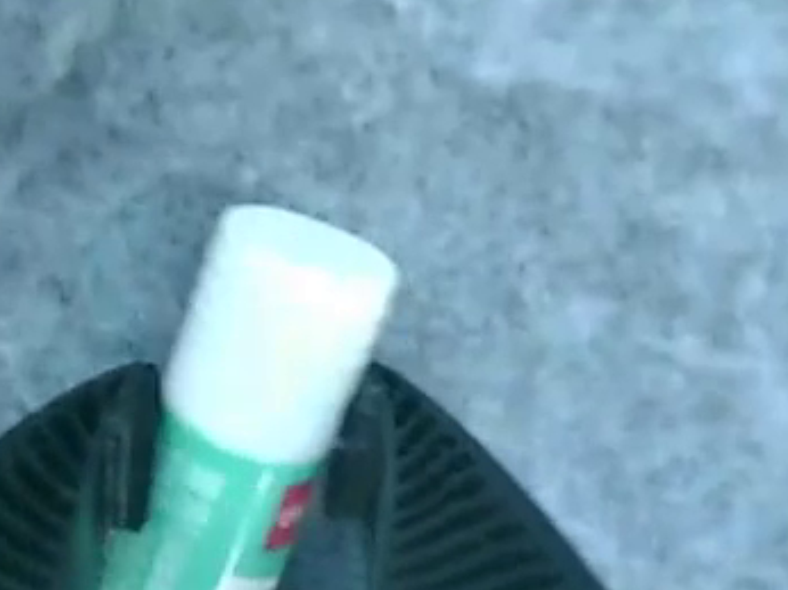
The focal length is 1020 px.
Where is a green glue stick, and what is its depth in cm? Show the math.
Pixel: (249, 422)
Endpoints: (157, 465), (301, 515)
Span in the image = sqrt((301 - 157)**2 + (515 - 465)**2) = 152 px
Actual span ~ 1.7 cm
Depth = focal length * actual span / span in the image = 1020 * 1.7 / 152 = 11.4 cm
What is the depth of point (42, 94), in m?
0.12
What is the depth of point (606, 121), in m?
0.11
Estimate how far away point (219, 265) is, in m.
0.11
